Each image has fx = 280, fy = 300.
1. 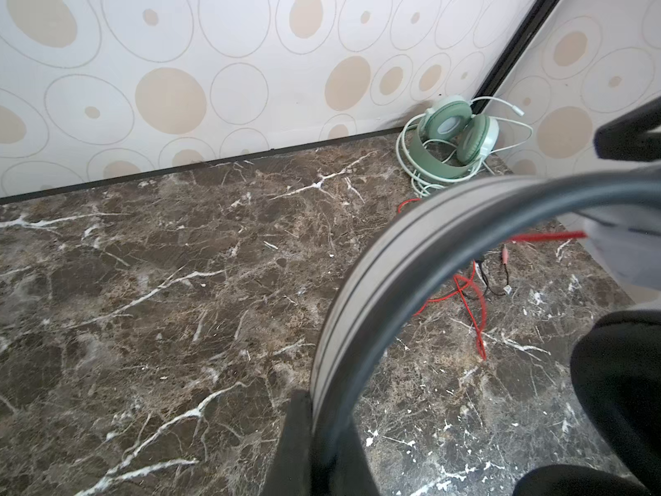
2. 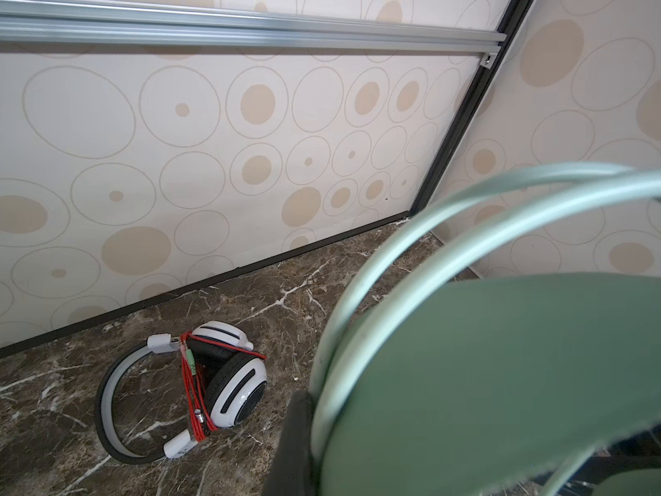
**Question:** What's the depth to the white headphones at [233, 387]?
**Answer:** About 14.4 inches

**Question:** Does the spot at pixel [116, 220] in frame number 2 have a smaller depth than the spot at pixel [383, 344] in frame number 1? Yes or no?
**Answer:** No

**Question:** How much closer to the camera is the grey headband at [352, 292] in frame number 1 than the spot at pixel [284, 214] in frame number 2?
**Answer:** 21.4 inches

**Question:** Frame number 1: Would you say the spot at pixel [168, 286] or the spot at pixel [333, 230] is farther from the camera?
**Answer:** The spot at pixel [333, 230]

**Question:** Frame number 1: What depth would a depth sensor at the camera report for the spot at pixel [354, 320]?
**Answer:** About 2.7 inches

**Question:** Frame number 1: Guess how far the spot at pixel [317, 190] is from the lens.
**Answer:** About 21.3 inches

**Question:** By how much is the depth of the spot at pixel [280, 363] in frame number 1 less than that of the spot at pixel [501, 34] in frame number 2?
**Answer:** 8.6 inches

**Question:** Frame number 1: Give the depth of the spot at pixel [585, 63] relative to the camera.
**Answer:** About 23.5 inches

